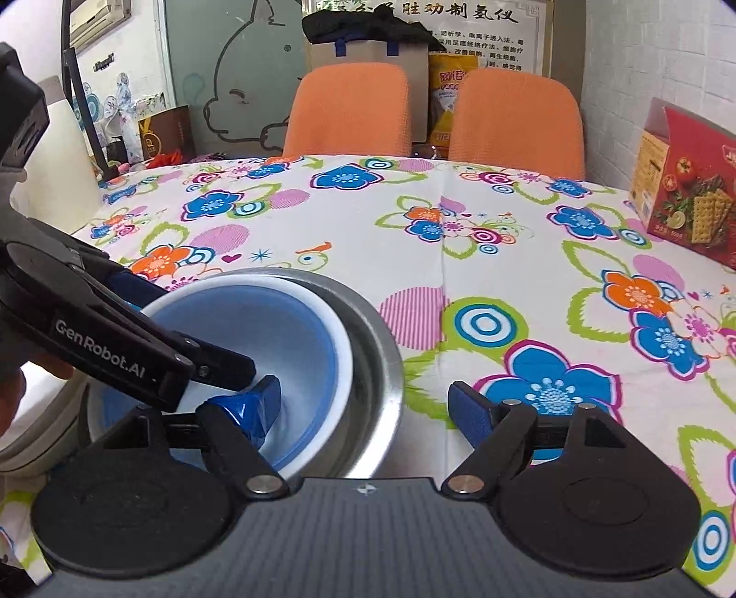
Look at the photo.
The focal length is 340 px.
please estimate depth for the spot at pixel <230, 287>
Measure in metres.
Around 0.161 metres.
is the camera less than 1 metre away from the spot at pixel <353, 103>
Yep.
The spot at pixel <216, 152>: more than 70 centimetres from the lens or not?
Yep.
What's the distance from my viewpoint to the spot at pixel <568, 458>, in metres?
The depth is 0.058 metres.
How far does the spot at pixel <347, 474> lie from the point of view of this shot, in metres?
Roughly 0.095 metres from the viewpoint.
